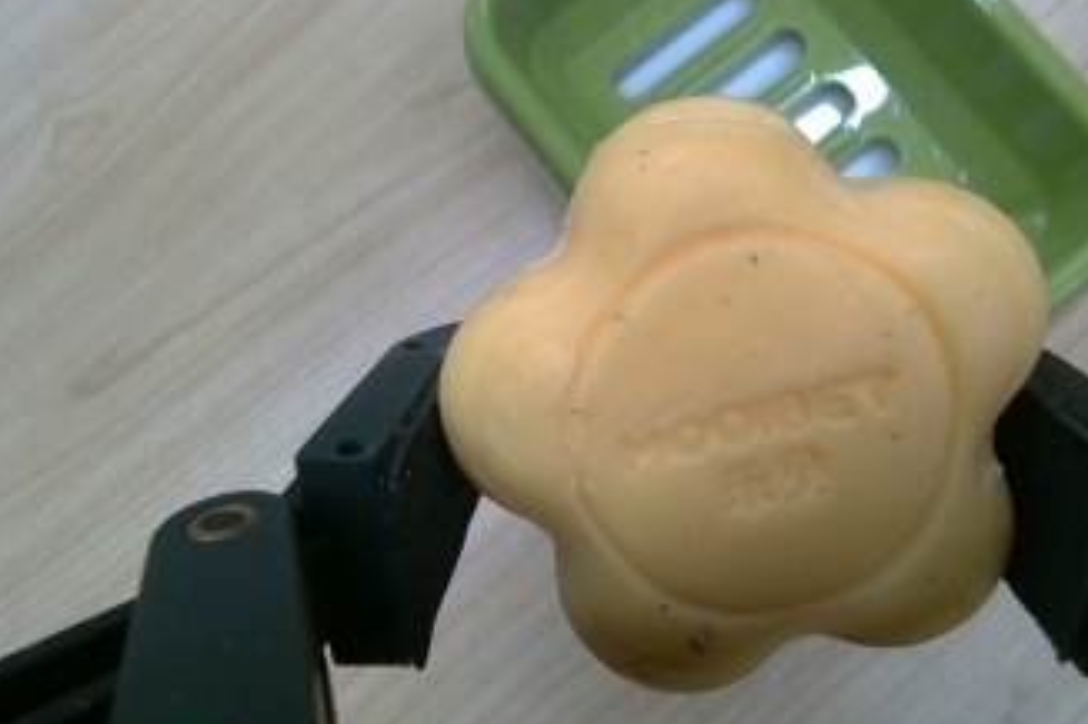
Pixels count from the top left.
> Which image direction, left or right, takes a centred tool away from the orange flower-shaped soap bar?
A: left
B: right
A
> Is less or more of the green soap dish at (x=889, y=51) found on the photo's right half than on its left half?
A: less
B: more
B
